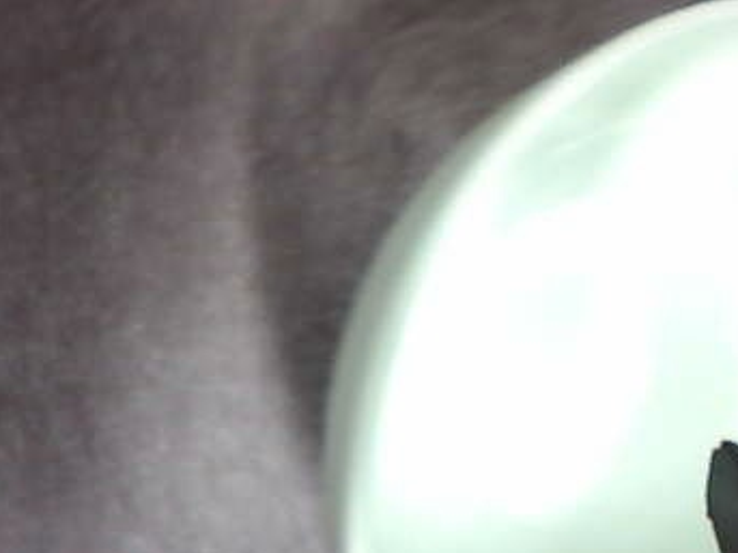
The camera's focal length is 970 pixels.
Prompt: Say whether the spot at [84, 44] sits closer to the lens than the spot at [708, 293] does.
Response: yes

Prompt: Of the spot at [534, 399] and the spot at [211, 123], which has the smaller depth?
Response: the spot at [211, 123]

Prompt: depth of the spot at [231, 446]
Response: around 17.0 centimetres

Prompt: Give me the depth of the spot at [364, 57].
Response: around 17.2 centimetres

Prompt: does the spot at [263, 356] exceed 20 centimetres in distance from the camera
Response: no

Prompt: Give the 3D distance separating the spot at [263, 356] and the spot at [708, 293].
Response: around 9.2 centimetres

